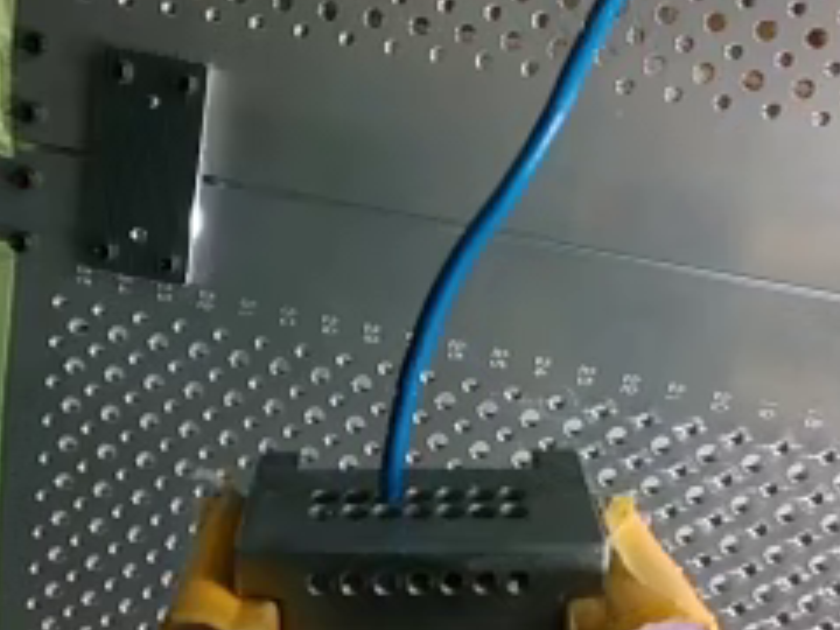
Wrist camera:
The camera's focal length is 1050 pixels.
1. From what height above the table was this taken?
46.9 cm
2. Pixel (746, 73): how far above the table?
0.0 cm
